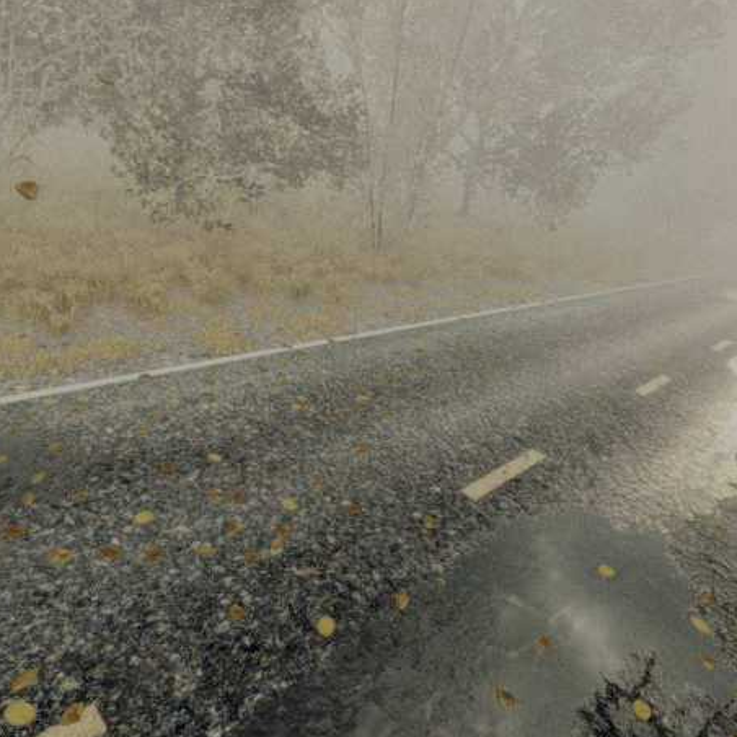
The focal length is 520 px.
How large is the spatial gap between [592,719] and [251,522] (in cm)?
260

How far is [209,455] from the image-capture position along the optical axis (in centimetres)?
464

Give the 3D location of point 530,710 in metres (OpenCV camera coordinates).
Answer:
(0.97, 2.07, 3.09)

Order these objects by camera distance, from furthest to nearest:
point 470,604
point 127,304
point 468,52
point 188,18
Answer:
point 468,52
point 188,18
point 127,304
point 470,604

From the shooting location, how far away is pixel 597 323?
1248 centimetres

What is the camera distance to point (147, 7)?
1035 centimetres

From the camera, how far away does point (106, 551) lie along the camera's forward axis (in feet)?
11.0

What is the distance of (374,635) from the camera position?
3285mm

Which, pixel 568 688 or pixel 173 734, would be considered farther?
pixel 568 688

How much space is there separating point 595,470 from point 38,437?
5744 mm

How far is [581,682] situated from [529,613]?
0.53 meters

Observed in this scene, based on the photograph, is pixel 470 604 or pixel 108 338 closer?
pixel 470 604

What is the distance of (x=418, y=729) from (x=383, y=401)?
401cm

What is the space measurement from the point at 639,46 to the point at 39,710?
24532 millimetres

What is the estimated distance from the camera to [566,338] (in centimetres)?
1081

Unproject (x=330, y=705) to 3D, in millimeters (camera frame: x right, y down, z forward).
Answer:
(-218, 1904, 2786)

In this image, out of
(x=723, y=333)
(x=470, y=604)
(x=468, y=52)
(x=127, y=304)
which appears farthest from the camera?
(x=468, y=52)

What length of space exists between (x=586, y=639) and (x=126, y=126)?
13263 mm

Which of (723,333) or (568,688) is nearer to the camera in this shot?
(568,688)

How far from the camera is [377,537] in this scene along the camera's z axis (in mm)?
4144

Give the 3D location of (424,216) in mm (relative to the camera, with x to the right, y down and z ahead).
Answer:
(1447, -4042, 14662)

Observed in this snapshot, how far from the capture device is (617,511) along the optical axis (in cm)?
534
